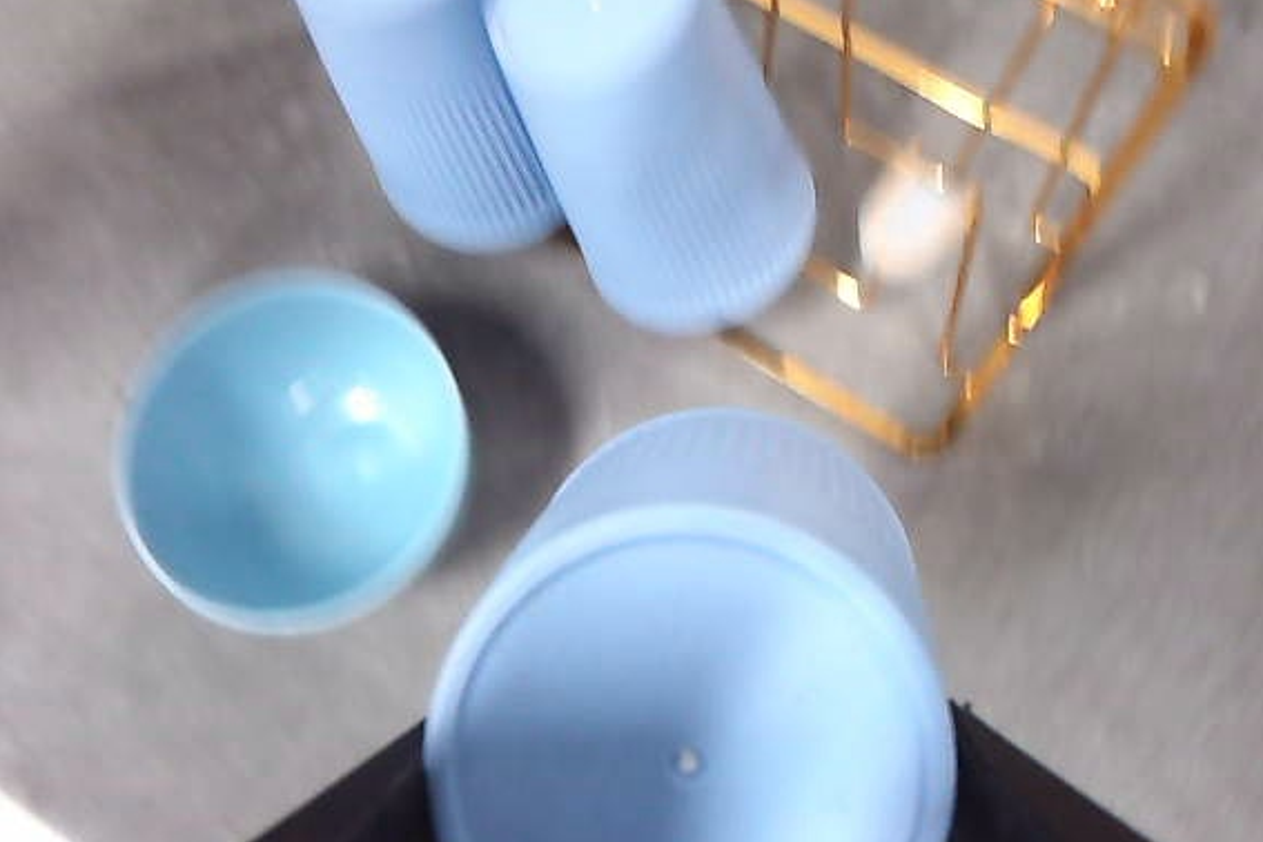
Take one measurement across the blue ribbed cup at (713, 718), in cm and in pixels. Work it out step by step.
Real span ~ 5.2 cm
Edge pixels: (431, 786), (933, 666)
Span in pixels = sqrt((933 - 431)**2 + (786 - 666)**2) = 516 px
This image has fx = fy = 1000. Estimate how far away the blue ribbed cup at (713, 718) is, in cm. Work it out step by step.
Distance = focal length * real span / span in pixels = 1000 * 5.2 / 516 = 10.1 cm
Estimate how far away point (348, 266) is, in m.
0.402
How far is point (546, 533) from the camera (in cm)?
10.4
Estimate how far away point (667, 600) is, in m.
0.098
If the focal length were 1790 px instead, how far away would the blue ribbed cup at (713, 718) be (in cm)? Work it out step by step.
Distance = focal length * real span / span in pixels = 1790 * 5.2 / 516 = 18.0 cm
